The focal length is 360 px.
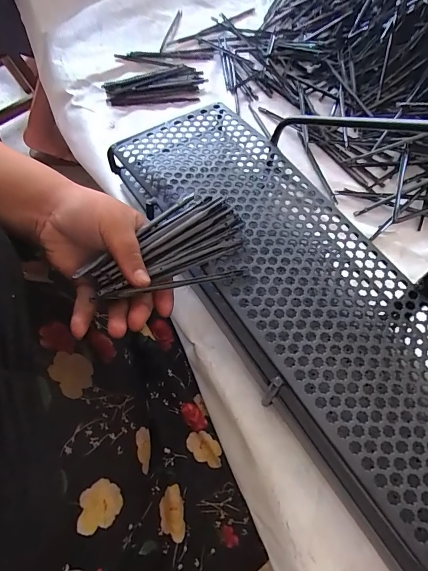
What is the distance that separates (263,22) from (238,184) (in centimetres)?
44.6

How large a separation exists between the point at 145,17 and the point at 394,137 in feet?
1.550

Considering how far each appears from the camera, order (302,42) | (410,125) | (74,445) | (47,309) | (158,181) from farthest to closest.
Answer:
(302,42) → (410,125) → (158,181) → (47,309) → (74,445)

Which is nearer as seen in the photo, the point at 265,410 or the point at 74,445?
the point at 74,445

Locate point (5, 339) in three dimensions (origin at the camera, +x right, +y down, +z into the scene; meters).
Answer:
(-0.137, 0.036, 0.238)

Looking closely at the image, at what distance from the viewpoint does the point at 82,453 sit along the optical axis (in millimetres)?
282

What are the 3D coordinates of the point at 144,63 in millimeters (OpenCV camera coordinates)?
(-109, -347, 566)

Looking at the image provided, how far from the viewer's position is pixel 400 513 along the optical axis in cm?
23.4

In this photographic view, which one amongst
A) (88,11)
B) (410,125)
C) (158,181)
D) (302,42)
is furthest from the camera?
(88,11)

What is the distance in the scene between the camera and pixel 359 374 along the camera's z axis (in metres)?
0.274

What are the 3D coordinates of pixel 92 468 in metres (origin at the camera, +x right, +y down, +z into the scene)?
(-0.095, 0.143, 0.284)

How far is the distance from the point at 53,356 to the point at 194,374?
15.4cm

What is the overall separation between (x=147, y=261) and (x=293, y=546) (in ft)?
0.863

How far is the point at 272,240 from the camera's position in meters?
0.329

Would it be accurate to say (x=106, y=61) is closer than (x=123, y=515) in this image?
No

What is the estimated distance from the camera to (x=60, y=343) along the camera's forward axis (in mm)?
312

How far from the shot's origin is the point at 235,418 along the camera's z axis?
331mm

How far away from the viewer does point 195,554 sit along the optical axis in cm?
33.3

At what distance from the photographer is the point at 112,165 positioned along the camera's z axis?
41.5cm

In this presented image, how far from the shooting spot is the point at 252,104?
1.753 feet

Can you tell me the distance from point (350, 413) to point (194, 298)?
0.193m

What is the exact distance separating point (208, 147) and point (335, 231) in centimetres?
16.1
